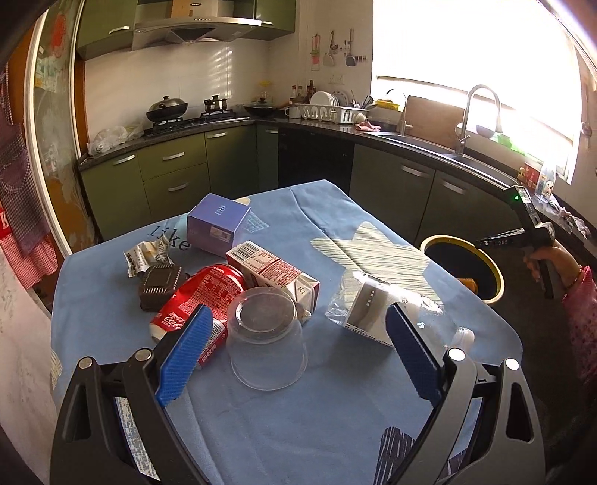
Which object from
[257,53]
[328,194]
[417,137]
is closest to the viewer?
[328,194]

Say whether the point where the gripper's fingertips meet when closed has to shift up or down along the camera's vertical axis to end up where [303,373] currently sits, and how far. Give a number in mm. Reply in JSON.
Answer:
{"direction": "down", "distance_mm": 92}

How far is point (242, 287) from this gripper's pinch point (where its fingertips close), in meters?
0.12

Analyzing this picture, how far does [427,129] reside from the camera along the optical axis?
1.05 m

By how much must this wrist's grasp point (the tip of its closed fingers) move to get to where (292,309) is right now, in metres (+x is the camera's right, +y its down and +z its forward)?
(-0.003, 0.014, 0.042)

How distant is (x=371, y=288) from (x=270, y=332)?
115mm

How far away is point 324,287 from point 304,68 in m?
1.95

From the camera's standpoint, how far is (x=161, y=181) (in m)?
1.27

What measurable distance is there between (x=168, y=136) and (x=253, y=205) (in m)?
1.18

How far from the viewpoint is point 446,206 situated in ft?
2.40

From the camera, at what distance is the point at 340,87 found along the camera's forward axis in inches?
55.49

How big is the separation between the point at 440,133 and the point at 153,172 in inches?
68.82

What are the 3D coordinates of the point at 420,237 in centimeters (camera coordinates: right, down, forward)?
(53.0, -3.7, 88.1)

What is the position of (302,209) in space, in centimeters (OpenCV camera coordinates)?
(1.2, -7.3, 46.1)

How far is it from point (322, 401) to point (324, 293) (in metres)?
0.14

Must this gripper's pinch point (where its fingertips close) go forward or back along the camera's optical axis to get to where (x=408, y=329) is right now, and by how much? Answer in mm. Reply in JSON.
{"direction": "back", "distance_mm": 48}

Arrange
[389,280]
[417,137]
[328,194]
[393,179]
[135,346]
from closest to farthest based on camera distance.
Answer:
[135,346] → [389,280] → [328,194] → [393,179] → [417,137]

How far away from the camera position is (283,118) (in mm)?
1448

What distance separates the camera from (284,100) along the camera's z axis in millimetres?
1758

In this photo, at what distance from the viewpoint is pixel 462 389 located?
4.6 cm

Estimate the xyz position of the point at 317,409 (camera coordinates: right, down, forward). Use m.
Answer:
(0.019, 0.150, 0.171)

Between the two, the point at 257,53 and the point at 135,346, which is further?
the point at 257,53

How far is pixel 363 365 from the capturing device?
0.21 m

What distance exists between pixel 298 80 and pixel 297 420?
210.6cm

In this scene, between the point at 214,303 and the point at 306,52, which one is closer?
the point at 214,303

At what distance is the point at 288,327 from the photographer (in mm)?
161

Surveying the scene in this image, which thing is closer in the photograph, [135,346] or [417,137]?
[135,346]
